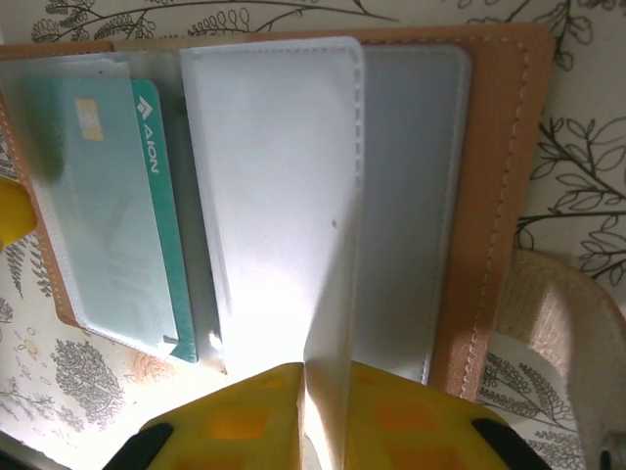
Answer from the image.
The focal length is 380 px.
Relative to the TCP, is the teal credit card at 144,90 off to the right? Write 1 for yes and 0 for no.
0

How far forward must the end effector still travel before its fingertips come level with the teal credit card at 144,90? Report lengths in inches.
Looks like 1.1 in.

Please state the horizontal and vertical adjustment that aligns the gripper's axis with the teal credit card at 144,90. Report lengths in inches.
Go 1.6 in left and 2.5 in up.

